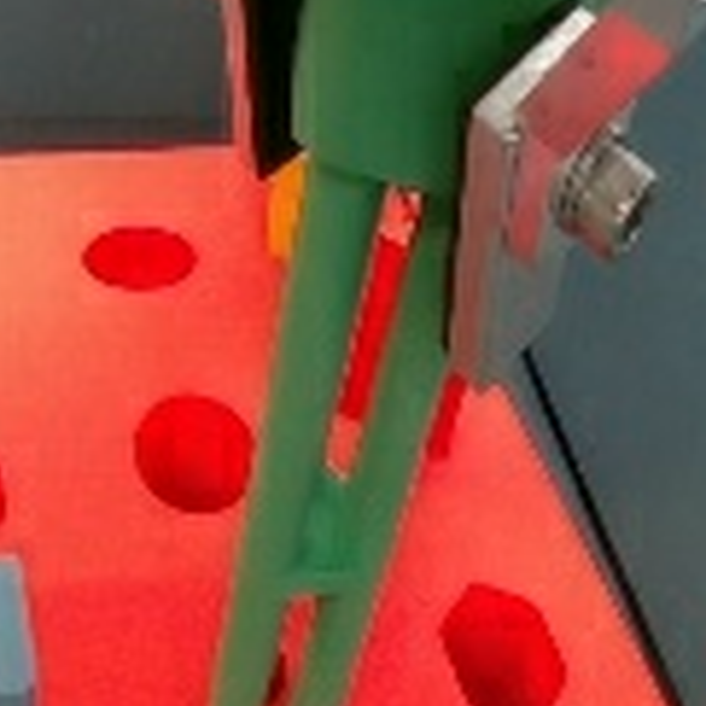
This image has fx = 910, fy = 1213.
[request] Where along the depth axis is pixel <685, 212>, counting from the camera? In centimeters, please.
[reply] 38.3 centimeters
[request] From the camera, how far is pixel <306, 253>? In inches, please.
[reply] 5.8 inches
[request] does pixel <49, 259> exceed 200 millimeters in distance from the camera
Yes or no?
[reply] yes
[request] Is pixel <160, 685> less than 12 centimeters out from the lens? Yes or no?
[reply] no
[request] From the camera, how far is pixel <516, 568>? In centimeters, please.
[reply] 26.5 centimeters
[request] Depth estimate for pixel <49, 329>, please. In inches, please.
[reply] 10.9 inches
